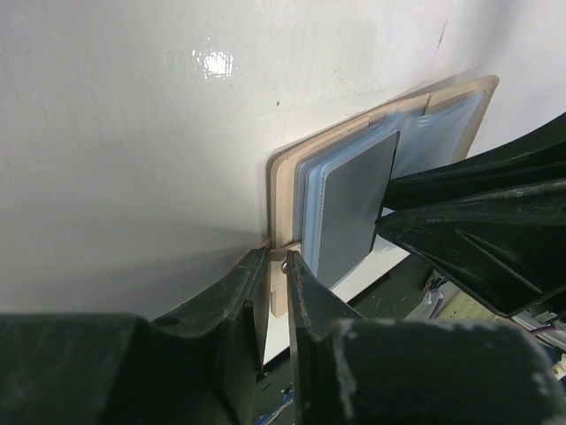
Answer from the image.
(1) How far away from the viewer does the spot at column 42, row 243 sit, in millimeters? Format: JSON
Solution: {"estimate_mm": 86}
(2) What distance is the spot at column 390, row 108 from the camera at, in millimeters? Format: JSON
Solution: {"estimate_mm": 163}
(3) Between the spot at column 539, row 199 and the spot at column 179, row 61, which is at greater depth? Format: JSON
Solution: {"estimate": "spot at column 539, row 199"}
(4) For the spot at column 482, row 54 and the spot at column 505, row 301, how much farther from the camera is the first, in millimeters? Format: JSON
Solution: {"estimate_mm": 33}
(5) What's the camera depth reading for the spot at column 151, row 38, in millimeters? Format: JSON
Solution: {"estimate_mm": 80}
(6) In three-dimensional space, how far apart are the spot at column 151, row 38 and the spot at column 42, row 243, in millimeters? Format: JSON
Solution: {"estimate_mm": 57}
